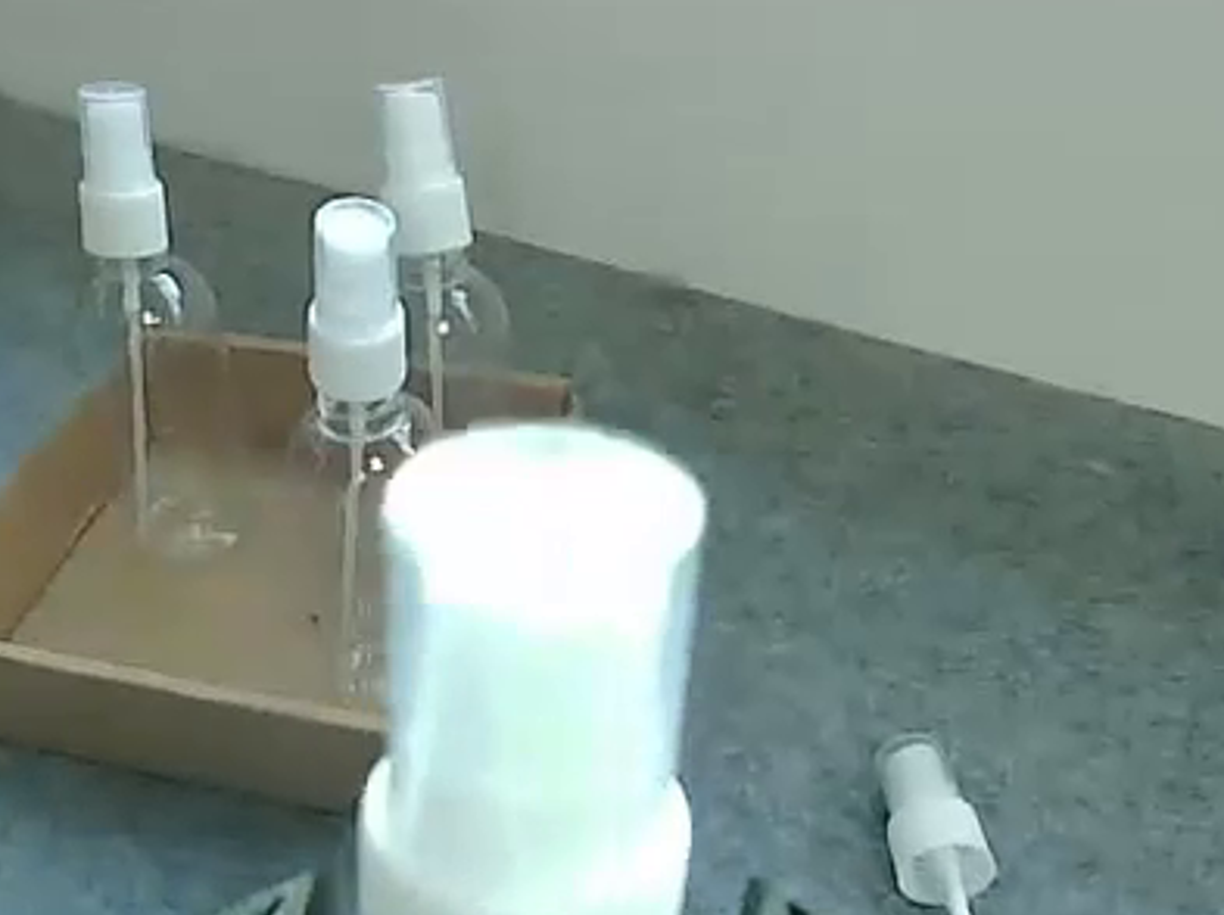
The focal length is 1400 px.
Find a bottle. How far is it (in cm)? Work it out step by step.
Location: (185, 434)
Endpoints: (117, 86), (201, 554)
Apparent span = sqrt((201 - 117)^2 + (554 - 86)^2) = 475 px
True span: about 14.2 cm
Depth = focal length * true span / apparent span = 1400 * 14.2 / 475 = 41.9 cm
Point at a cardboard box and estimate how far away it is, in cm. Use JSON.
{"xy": [123, 692], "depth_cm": 35.7}
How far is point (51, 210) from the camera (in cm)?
59.2
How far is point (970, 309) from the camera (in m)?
0.484
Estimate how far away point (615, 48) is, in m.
0.492
